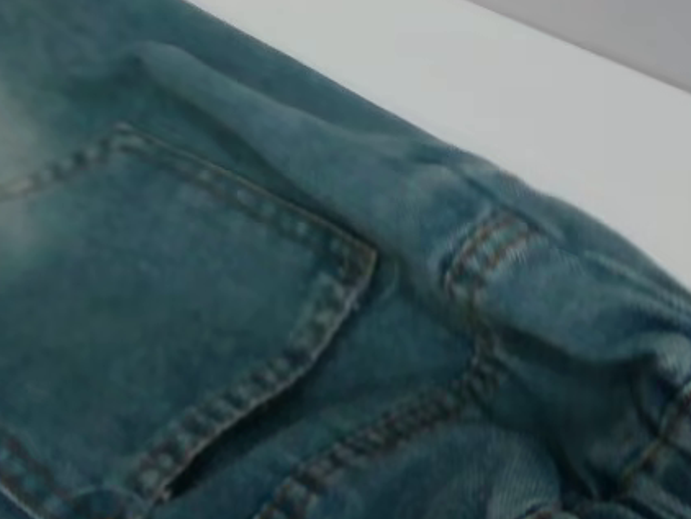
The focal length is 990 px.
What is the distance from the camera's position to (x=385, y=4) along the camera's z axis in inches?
14.42

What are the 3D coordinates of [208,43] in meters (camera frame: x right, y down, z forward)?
(-0.048, -0.076, 0.347)

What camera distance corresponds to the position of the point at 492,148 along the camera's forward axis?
0.33 metres

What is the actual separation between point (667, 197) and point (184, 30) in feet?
0.57

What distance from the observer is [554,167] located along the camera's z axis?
327mm

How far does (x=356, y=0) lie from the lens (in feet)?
1.20

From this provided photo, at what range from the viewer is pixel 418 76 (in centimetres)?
34.9

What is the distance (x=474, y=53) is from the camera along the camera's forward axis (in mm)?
355

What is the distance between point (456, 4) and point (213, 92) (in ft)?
0.33

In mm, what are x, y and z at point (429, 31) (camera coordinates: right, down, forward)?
(30, -82, 359)

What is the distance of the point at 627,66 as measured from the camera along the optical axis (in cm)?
34.8

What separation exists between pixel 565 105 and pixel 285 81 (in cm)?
9.6

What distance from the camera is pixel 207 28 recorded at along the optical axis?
0.35 metres

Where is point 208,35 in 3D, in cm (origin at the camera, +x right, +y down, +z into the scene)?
(-4.8, -7.9, 34.9)

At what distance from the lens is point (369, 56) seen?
0.35 m
